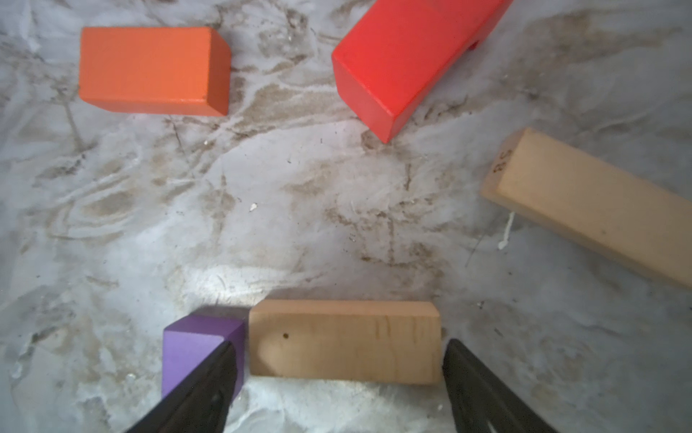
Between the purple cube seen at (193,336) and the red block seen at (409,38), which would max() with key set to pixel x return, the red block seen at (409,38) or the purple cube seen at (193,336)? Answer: The red block.
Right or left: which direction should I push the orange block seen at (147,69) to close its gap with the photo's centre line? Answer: Right.
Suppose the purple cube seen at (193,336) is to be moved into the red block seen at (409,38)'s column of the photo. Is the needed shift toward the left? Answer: No.
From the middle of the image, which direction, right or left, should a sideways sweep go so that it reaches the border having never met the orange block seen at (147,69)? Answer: Right.
